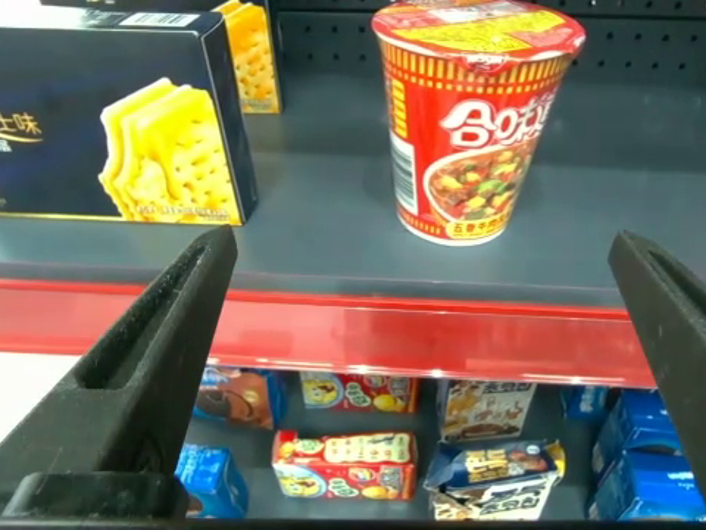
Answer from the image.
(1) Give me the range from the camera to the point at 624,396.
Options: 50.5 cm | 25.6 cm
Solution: 50.5 cm
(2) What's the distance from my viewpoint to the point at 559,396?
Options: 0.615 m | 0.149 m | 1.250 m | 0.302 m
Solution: 0.615 m
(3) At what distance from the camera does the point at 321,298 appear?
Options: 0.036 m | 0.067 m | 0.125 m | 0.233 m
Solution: 0.233 m
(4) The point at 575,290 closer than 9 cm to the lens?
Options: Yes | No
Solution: No
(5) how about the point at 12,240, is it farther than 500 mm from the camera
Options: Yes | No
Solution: No
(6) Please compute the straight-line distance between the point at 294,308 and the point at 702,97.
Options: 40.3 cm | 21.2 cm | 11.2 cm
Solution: 40.3 cm
